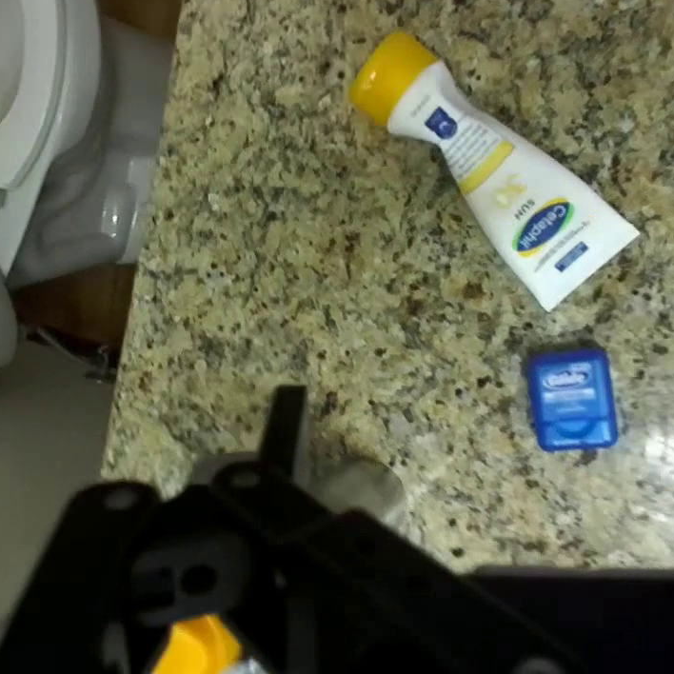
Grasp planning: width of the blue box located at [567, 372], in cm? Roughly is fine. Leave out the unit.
4

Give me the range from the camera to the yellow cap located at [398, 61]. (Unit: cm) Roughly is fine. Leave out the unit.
35

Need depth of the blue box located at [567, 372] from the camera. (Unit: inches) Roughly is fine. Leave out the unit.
14

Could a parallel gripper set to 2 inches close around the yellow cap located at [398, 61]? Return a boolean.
true

